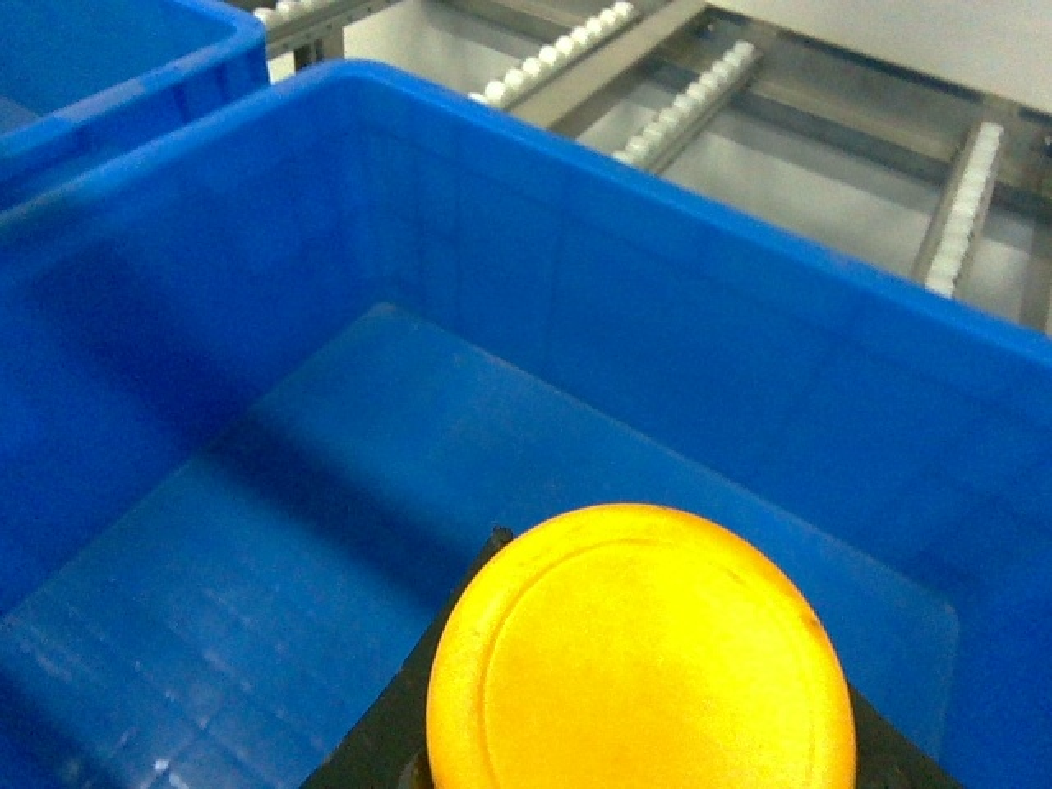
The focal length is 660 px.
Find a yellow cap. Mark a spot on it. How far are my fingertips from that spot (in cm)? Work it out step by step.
Where the fingertips would meet: at (594, 555), depth ≈ 10.1 cm
Yellow cap: at (640, 659), depth ≈ 6.1 cm
Ahead = object depth - fingertip depth = 6.1 - 10.1 = -4.0 cm
Right of the fingertips ≈ 0.1 cm
Down from the fingertips ≈ 0.1 cm
Distance = √(ahead² + right² + down²) = √((-4.0)² + 0.1² + 0.1²) = 4.0 cm
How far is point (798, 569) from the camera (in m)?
0.35
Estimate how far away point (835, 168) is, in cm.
84.3
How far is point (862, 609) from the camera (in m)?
0.34
